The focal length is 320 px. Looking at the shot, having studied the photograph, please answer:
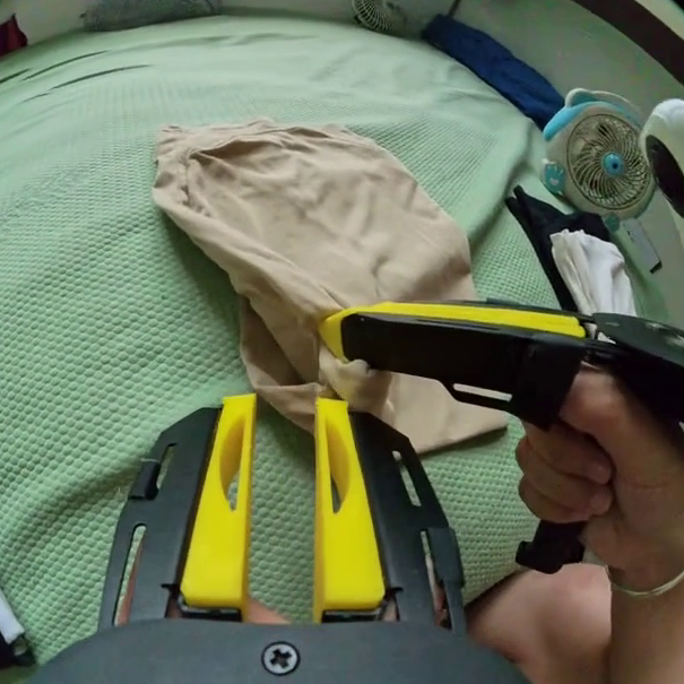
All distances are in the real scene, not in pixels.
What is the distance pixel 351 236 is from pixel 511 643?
38.8cm

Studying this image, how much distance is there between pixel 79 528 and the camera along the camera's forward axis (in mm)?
129

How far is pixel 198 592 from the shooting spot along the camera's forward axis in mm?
47

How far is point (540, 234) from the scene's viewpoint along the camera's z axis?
39.3 cm

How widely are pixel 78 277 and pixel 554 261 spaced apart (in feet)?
1.694

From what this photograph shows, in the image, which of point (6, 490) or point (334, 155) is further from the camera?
point (334, 155)

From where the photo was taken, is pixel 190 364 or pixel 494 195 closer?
pixel 190 364

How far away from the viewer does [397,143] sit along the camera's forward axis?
0.407 m

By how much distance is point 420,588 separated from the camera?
0.057m

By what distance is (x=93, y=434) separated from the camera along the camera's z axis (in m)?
0.153

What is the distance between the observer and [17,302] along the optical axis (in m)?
0.163

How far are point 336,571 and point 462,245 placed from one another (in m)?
0.322

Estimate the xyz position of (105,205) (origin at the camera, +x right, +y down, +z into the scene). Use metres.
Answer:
(-0.199, -0.136, 0.225)

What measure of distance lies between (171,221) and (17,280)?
0.139m

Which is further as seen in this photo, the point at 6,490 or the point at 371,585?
the point at 6,490

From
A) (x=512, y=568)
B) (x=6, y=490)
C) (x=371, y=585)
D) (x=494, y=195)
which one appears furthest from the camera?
(x=494, y=195)

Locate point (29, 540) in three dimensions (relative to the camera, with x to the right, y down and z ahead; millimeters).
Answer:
(-201, 117, 109)

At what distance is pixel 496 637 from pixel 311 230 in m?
0.391

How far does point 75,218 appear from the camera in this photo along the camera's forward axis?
210mm

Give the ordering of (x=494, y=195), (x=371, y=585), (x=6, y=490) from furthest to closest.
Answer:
1. (x=494, y=195)
2. (x=6, y=490)
3. (x=371, y=585)

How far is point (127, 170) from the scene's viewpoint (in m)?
0.253

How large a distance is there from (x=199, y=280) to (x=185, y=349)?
0.183 feet

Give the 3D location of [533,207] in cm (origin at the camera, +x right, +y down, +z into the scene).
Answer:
(27.9, -20.6, 41.4)
